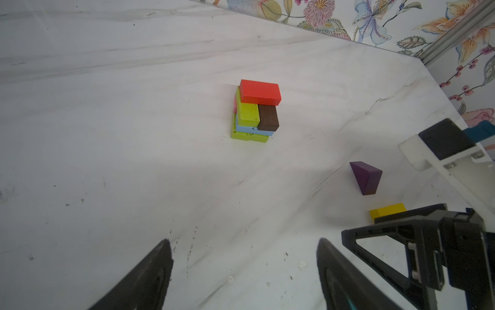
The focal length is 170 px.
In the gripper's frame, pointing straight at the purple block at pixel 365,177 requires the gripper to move down.
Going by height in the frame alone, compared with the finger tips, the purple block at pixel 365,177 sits higher.
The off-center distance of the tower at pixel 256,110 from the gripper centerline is 2.0 cm to the right.
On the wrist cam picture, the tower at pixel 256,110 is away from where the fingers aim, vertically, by 2.2 cm up.
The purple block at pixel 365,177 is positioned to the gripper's right.
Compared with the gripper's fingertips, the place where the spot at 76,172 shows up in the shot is higher.
